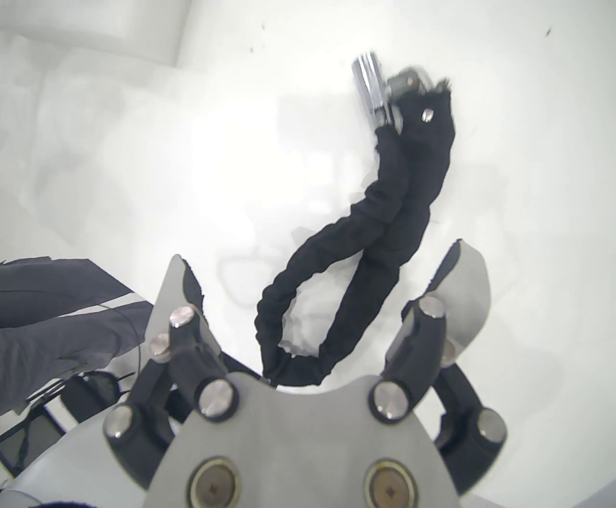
Along the camera's viewing axis, the lock at [390, 227] is 16.2 cm out.
The range from the camera to the surface at [343, 109] is 17.3 cm.
The surface at [496, 300] lies at roughly 18.0 cm from the camera.
The camera sees the surface at [418, 265] at a depth of 18.8 cm.
Of the surface at [269, 224] and the surface at [148, 223], the camera is closer to the surface at [269, 224].
Checking the surface at [455, 66] against the surface at [253, 131], the one with less depth is the surface at [455, 66].
